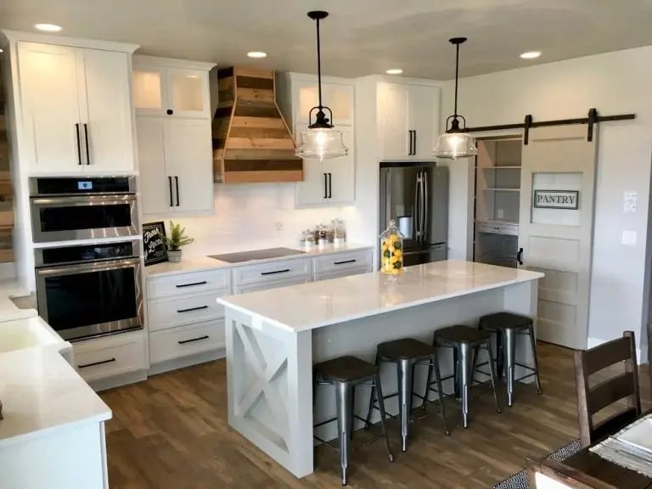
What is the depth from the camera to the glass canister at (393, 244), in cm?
389.5
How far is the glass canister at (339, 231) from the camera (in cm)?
619.5
